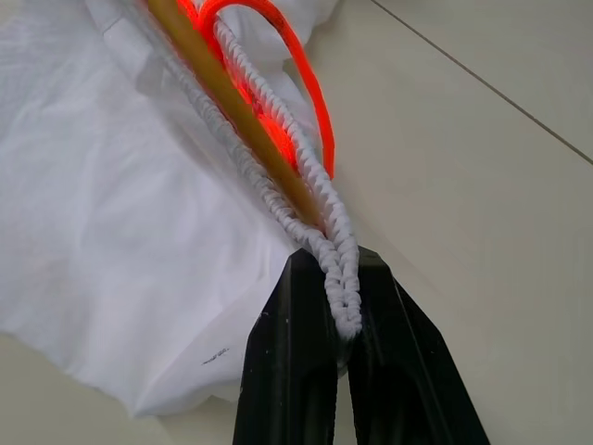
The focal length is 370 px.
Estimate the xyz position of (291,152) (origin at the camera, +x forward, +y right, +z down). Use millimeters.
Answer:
(89, -1, -17)

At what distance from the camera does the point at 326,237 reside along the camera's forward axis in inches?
3.12

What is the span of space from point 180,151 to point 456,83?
19.0 centimetres

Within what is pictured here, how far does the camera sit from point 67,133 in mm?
196

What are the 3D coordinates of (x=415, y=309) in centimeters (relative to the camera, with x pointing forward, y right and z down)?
(6.6, 2.2, 1.6)

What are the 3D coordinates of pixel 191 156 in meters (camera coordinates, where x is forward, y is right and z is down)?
(0.177, -0.050, -0.031)

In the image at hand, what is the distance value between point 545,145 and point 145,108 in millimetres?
249

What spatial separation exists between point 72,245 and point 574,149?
12.07 inches

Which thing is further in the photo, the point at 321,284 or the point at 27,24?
the point at 27,24

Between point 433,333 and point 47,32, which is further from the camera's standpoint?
point 47,32

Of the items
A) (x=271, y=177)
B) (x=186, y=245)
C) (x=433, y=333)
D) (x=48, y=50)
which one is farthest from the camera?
(x=48, y=50)

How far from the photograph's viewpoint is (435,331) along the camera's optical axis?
6.3 cm

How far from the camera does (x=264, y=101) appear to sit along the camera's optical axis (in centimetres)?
9.5

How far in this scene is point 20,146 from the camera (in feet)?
0.633

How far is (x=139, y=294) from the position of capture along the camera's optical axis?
0.478 ft

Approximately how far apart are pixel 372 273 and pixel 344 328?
0.043 feet

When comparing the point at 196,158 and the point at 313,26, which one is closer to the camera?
the point at 196,158

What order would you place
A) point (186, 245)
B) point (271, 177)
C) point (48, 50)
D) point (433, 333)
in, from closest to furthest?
1. point (433, 333)
2. point (271, 177)
3. point (186, 245)
4. point (48, 50)

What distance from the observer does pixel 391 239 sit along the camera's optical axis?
0.193m

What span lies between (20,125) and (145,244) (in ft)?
0.380

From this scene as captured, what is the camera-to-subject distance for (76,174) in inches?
7.29

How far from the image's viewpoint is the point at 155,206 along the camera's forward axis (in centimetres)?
16.2

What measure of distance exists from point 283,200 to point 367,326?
0.036m
